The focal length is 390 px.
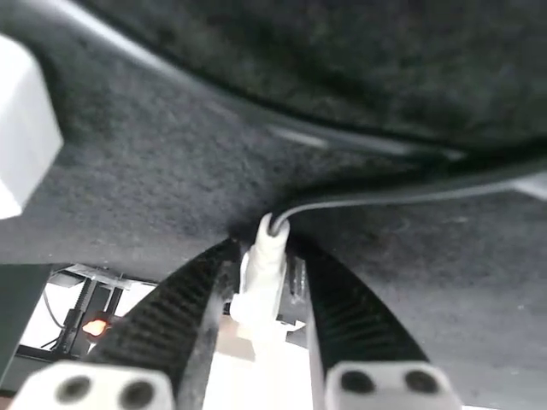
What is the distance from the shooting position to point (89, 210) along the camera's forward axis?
127mm

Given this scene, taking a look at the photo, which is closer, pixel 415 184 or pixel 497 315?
pixel 415 184

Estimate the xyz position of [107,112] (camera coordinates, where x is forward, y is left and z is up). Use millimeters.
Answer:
(74, 31, 17)

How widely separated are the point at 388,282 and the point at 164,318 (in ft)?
0.24

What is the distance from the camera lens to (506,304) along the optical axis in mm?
119

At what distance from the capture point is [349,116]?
6.0 cm

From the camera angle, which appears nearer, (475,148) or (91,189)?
(475,148)

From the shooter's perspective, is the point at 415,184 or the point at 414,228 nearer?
the point at 415,184

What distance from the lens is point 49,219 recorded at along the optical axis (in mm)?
145

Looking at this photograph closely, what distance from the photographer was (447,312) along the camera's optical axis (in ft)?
0.46

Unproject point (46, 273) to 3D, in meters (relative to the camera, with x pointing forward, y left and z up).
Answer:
(0.208, 0.118, -0.040)

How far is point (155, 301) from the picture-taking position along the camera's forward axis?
0.326 feet

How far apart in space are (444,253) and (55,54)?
0.09 m

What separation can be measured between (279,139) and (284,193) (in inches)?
0.80

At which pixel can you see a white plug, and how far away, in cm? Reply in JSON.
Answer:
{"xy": [267, 257], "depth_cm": 10.9}

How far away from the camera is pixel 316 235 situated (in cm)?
10.9

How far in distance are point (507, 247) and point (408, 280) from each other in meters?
0.04

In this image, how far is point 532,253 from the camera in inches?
3.36
